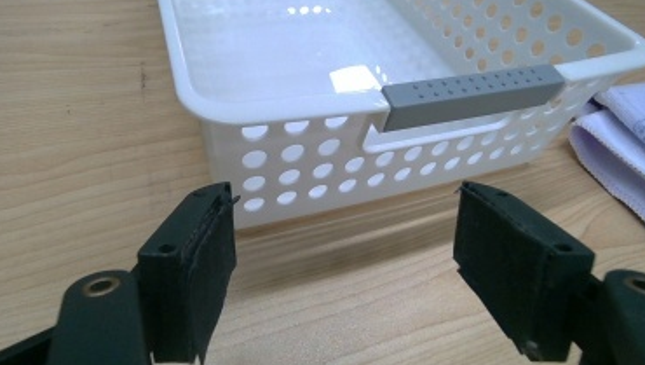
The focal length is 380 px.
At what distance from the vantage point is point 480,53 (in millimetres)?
267

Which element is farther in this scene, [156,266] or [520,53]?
[520,53]

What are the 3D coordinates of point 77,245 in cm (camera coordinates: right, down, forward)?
(-11.2, 2.9, 16.7)

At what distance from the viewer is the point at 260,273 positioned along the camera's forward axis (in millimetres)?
172

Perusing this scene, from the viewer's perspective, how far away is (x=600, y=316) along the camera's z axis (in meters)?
0.064

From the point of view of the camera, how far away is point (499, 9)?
0.247m

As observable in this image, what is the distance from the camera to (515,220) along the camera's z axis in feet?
0.263

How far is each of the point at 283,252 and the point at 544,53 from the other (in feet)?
0.616

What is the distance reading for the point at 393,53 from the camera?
0.988 feet

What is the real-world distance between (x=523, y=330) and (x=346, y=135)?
92 mm

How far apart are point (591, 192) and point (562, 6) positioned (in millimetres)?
109

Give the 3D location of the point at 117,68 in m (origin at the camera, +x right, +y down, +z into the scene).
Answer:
(-0.138, -0.076, 0.248)

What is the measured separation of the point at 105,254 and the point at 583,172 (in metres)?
0.277

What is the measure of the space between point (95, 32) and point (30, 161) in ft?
0.418

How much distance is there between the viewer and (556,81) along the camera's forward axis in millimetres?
151

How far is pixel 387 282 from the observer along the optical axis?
178 mm

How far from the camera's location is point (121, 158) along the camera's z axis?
0.202m

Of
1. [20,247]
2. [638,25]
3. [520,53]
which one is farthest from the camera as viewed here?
[638,25]

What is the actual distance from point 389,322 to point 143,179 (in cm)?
14.2

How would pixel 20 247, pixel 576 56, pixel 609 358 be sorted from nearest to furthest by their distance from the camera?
pixel 609 358
pixel 20 247
pixel 576 56

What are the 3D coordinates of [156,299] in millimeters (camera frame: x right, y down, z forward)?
(-30, 21, 67)

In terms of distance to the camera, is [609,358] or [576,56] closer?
[609,358]

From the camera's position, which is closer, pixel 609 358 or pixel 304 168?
pixel 609 358
